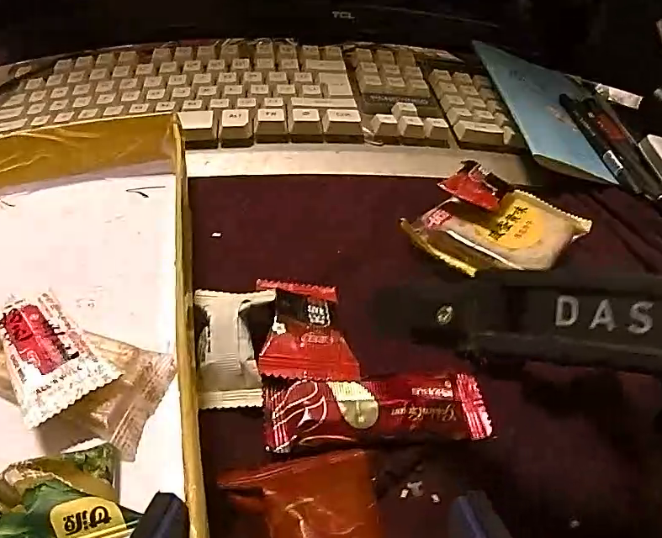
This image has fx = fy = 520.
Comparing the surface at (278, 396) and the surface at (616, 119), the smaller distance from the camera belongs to the surface at (278, 396).
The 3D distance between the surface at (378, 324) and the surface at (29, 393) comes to 12.2 cm.
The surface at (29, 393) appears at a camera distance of 15.4 cm.
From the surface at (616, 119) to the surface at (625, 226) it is 14.3 cm.
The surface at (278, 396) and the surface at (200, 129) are 21.5 cm apart.
